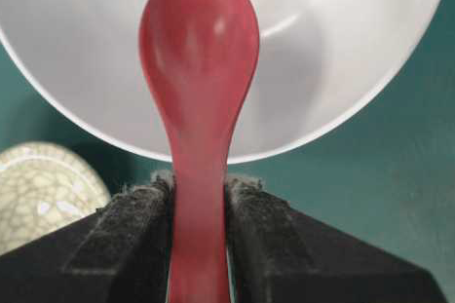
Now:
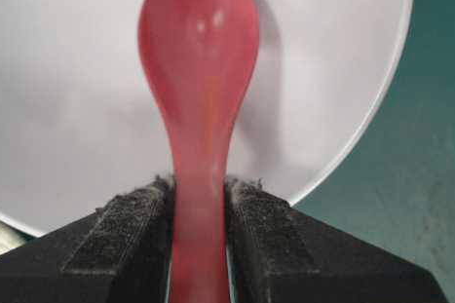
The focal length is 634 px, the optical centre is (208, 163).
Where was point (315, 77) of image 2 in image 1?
[366, 17]
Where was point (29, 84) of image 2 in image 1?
[112, 23]
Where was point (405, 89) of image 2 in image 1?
[444, 45]
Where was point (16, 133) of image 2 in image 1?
[100, 63]
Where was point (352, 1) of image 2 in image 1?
out of view
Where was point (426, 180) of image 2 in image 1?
out of view
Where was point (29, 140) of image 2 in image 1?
[111, 70]
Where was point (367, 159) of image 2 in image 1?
[407, 110]
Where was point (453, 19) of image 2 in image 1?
out of view
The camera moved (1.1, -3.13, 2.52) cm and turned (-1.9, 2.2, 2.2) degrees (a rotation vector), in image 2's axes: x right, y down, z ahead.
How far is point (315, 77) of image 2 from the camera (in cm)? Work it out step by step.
Same point in image 1: (366, 17)
Lens distortion: small
Corrected for the turn = (366, 17) rotated by (1.9, -2.2, -2.2) degrees = (335, -9)
Parallax in y = -9 − 77 = -86 px
Pixels from centre = -9 − 163 = -172 px
Depth = (focal length × move down − pixels from centre × move ahead) ÷ parallax = (634 × (-3.13) − (-172) × 2.52) ÷ (-86) = (-1984.42 − (-433.44)) ÷ (-86) = -1550.98 ÷ (-86) = 18.0 cm
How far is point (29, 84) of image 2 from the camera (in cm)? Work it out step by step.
Same point in image 1: (112, 23)
Lens distortion: small
Corrected for the turn = (112, 23) rotated by (1.9, -2.2, -2.2) degrees = (80, 4)
Parallax in y = 4 − 84 = -80 px
Pixels from centre = 4 − 163 = -159 px
Depth = (focal length × move down − pixels from centre × move ahead) ÷ parallax = (634 × (-3.13) − (-159) × 2.52) ÷ (-80) = (-1984.42 − (-400.68)) ÷ (-80) = -1583.74 ÷ (-80) = 19.8 cm
